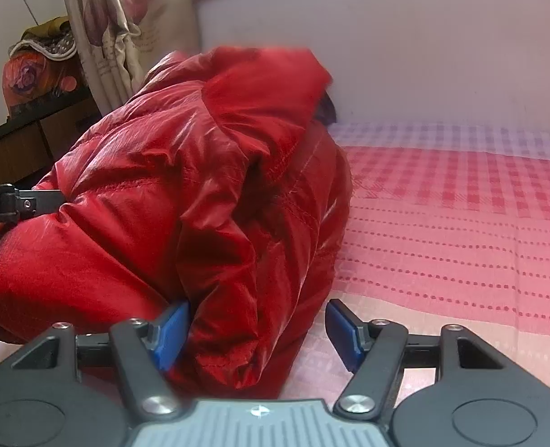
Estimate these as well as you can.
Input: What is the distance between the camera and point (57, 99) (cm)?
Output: 94.4 centimeters
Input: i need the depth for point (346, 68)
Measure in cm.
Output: 53.1 centimeters
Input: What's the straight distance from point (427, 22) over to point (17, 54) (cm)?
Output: 130.6 centimeters
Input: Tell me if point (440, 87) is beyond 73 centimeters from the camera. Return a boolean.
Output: False
